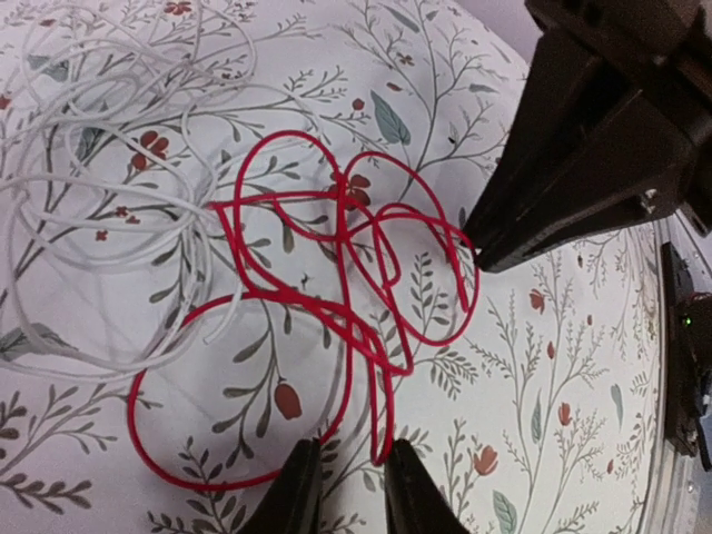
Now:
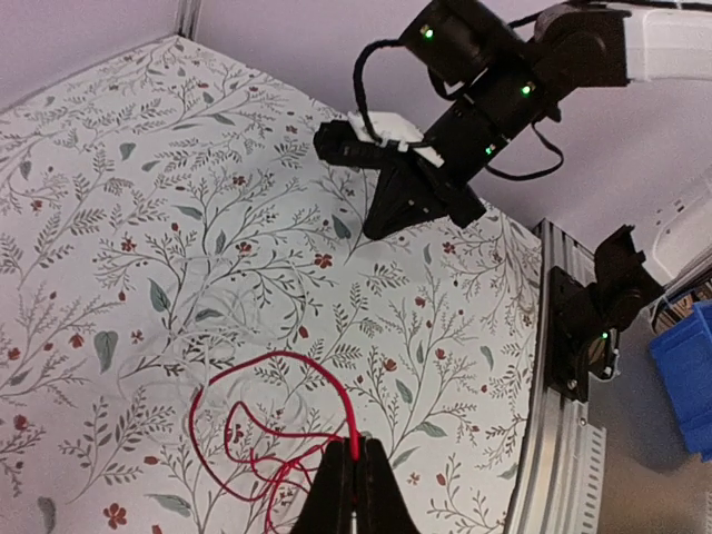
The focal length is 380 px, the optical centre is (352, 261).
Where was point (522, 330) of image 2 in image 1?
[648, 348]
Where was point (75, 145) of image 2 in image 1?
out of view
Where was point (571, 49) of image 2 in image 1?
out of view
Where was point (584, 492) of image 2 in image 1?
out of view
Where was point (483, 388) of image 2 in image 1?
[609, 467]
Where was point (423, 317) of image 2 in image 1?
[542, 336]
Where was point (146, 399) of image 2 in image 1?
out of view
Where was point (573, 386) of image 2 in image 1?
[693, 439]
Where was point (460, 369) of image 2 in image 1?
[587, 440]
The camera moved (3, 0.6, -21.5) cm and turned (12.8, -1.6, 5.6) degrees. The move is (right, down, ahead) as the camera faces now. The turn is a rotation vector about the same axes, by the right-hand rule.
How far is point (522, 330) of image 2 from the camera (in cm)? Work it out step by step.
Same point in image 1: (648, 348)
Lens distortion: too large to triangulate
Depth ~ 40.2 cm
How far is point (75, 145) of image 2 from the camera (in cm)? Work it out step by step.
Same point in image 1: out of view, so can't triangulate
Depth ~ 32.7 cm
